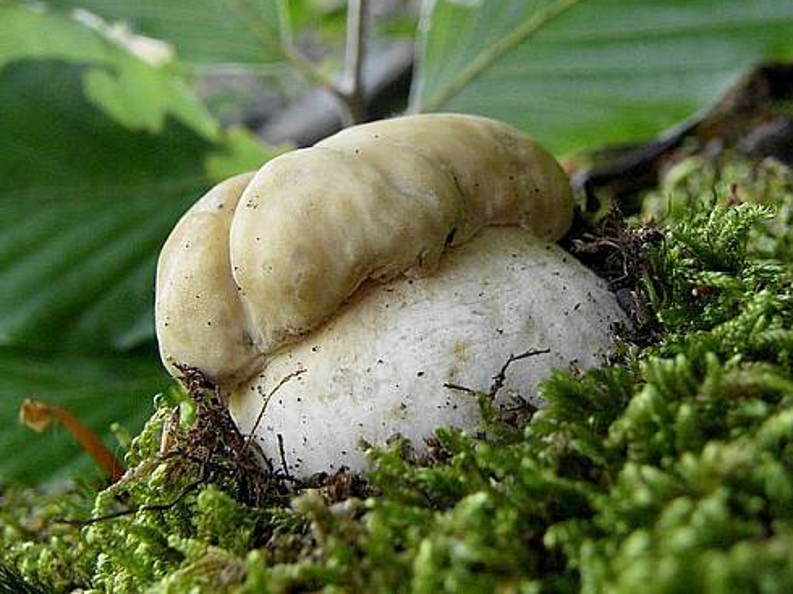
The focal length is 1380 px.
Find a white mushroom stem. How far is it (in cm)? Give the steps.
Position in the image: (428, 350)
Edge pixels: (243, 431), (599, 279)
Apparent size = sqrt((599 - 243)^2 + (431 - 279)^2) = 387 px
True size ≈ 6.6 cm
Depth = focal length * true size / apparent size = 1380 * 6.6 / 387 = 23.5 cm
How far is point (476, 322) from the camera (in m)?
0.235
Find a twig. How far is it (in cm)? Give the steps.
Position in the image: (136, 509)
Edge pixels: (59, 523), (203, 483)
Apparent size = sqrt((203 - 59)^2 + (523 - 483)^2) = 149 px
True size ≈ 2.4 cm
Depth = focal length * true size / apparent size = 1380 * 2.4 / 149 = 22.2 cm
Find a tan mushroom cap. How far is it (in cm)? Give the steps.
Position in the image: (342, 229)
Edge pixels: (157, 309), (536, 144)
Apparent size = sqrt((536 - 157)^2 + (309 - 144)^2) = 413 px
True size ≈ 7.0 cm
Depth = focal length * true size / apparent size = 1380 * 7.0 / 413 = 23.4 cm
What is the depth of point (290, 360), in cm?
23.9
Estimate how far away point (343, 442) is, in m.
0.230
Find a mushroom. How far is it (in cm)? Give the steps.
Position in the image: (379, 287)
Edge pixels: (159, 335), (564, 251)
Apparent size = sqrt((564 - 159)^2 + (335 - 251)^2) = 414 px
True size ≈ 7.1 cm
Depth = focal length * true size / apparent size = 1380 * 7.1 / 414 = 23.7 cm
